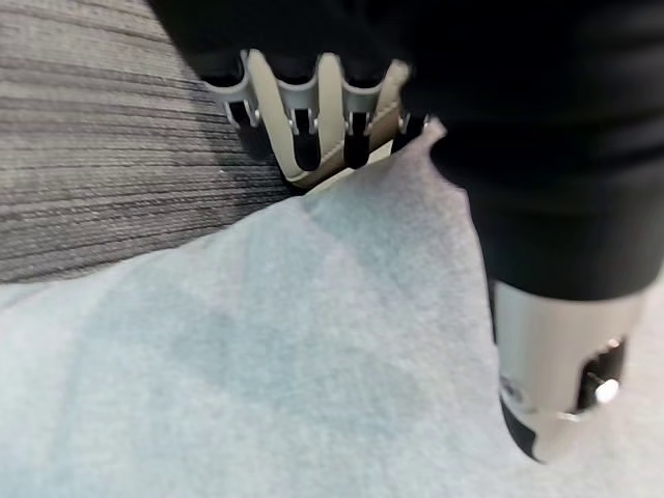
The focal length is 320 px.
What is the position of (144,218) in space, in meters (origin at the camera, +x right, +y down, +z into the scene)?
(-0.249, -0.063, 0.417)

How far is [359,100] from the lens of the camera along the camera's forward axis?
14.9 cm

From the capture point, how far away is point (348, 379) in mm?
137

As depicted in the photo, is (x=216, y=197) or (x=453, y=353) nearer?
(x=453, y=353)

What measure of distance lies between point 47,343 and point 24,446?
0.142 feet

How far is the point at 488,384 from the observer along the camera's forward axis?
13.3 centimetres

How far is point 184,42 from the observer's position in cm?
7.7

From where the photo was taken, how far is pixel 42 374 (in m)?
0.14

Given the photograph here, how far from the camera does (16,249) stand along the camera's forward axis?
32.0 cm

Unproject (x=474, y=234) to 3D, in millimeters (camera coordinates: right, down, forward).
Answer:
(64, -15, 153)

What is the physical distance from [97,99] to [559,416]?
0.53 m

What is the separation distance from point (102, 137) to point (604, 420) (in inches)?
20.61

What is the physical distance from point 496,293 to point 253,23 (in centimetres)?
7.4

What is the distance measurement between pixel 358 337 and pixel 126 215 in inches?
15.17

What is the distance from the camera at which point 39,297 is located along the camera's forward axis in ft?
0.54

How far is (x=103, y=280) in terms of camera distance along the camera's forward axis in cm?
16.6

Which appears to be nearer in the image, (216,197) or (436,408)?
(436,408)

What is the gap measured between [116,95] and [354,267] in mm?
447

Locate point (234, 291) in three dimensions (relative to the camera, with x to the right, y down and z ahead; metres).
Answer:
(-0.051, 0.012, 0.160)

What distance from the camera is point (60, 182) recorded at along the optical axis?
35.7 centimetres
